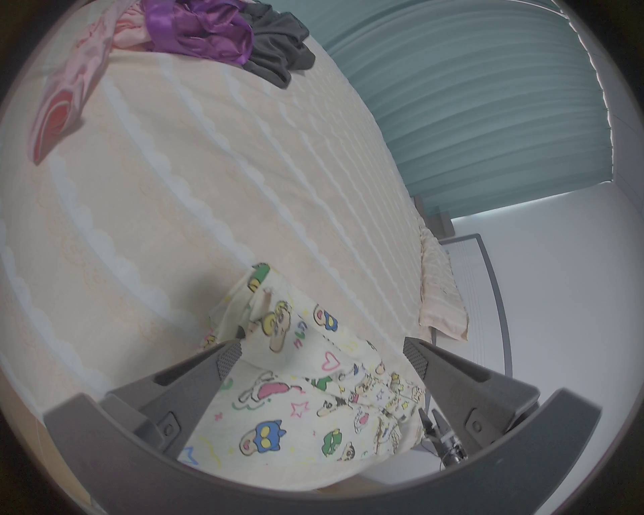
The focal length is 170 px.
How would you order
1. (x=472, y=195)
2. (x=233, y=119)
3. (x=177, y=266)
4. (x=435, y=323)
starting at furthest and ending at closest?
(x=472, y=195) → (x=435, y=323) → (x=233, y=119) → (x=177, y=266)

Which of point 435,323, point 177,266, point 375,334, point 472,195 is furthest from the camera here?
point 472,195

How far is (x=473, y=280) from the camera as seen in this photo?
0.929m

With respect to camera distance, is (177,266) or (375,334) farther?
(375,334)

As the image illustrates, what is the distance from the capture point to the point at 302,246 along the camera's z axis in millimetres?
219

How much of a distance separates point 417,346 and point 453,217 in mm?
1882

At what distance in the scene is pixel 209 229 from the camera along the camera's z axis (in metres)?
0.135

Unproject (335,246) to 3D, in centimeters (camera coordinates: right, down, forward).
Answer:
(2.3, -1.7, 27.5)

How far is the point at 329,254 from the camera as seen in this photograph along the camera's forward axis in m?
0.260

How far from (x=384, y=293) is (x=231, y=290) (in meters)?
0.348

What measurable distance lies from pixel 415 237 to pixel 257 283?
3.025 feet

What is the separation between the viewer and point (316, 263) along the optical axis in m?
0.233

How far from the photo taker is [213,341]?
11.0cm

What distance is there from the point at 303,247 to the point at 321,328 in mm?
102

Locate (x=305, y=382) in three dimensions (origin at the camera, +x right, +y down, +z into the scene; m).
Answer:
(-0.016, 0.123, 0.149)

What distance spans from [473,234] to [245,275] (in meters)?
1.690

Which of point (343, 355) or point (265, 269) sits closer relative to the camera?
point (265, 269)

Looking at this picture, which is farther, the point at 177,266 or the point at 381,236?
the point at 381,236

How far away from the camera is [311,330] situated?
0.570 ft

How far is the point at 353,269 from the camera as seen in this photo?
30.6 cm

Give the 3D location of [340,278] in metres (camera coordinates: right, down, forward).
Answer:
(0.031, 0.032, 0.270)

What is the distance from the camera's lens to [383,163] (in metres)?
0.703

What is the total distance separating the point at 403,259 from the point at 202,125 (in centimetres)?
63.5
